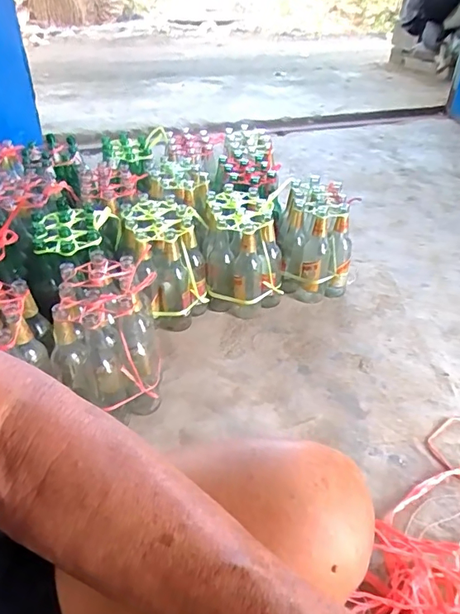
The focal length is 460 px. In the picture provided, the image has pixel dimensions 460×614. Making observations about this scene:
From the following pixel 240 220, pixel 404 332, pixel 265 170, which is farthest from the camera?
pixel 265 170

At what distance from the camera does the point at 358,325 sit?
120.8 centimetres

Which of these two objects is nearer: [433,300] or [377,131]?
[433,300]

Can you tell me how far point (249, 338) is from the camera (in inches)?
44.23

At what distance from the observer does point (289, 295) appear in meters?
1.298

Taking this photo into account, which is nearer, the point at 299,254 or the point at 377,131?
the point at 299,254

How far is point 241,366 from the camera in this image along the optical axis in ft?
3.514

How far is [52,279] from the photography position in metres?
1.050

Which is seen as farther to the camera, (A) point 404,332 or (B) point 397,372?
(A) point 404,332

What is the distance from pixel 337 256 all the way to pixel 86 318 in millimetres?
719

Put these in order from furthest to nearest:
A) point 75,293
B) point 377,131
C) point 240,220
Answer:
point 377,131 → point 240,220 → point 75,293

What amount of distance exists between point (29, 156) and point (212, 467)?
1.434 m

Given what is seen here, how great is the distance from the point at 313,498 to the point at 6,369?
0.194 m

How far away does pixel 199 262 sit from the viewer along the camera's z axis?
3.704 feet

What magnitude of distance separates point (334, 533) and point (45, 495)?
0.161 meters

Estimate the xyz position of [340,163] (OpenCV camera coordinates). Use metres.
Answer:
(0.521, -0.677, 2.172)

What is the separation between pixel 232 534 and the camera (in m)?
0.227

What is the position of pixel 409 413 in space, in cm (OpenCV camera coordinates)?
(38.4, 22.7, 98.4)

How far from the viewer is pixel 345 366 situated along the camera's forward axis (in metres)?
1.082

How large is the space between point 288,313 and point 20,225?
732 millimetres

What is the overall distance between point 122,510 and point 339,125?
2.548 metres

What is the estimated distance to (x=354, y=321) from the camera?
4.014ft

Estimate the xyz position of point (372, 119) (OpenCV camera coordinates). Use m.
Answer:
(0.809, -1.062, 2.612)
